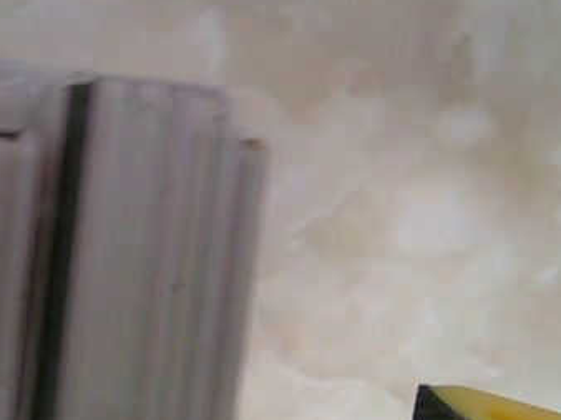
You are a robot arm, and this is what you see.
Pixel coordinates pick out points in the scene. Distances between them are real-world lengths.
- distance between the spot at (384, 107) and the spot at (70, 35): 9.0 cm
- measured depth of the spot at (70, 35): 16.2 cm
- the spot at (113, 102) distance from viewpoint: 11.1 cm
- distance the spot at (359, 78) to the spot at (535, 126): 5.9 cm
- point-to-point distance the spot at (113, 102)–the spot at (415, 125): 10.8 cm
- the spot at (203, 190) range from camera: 11.6 cm
- depth to the spot at (384, 107): 19.1 cm
- the spot at (359, 78) z distance from camera: 18.8 cm
